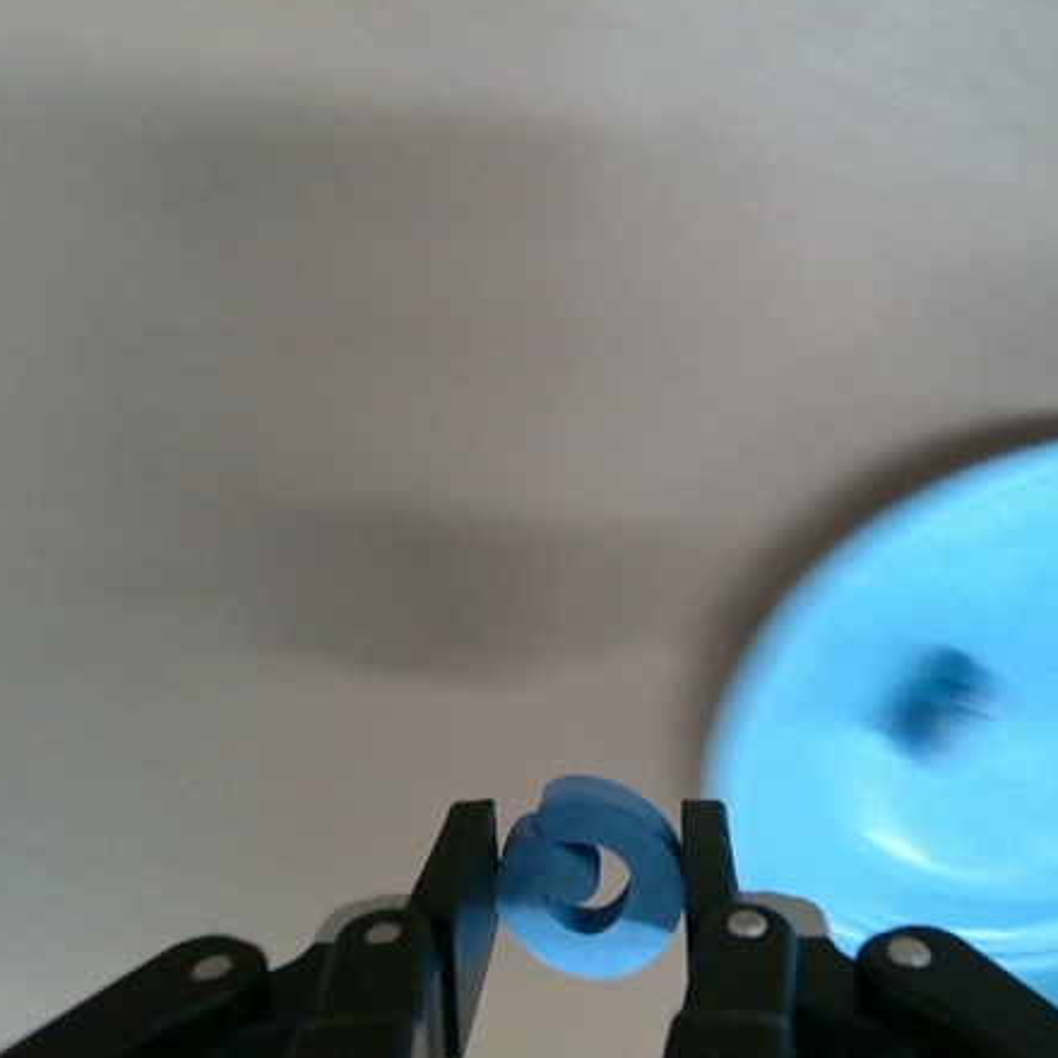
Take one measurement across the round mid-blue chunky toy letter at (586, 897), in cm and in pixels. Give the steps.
True size ≈ 3.1 cm
Endpoints: (562, 972), (624, 787)
Size in pixels = √((624 − 562)² + (972 − 787)²) = 195 px
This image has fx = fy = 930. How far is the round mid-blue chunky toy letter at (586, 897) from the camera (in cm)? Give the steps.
Distance = focal length × true size / size in pixels = 930 × 3.1 / 195 = 14.8 cm
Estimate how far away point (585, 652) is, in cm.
25.2
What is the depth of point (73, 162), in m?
0.200
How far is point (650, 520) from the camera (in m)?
0.239
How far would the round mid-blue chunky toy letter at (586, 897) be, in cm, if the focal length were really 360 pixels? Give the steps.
Distance = focal length × true size / size in pixels = 360 × 3.1 / 195 = 5.7 cm
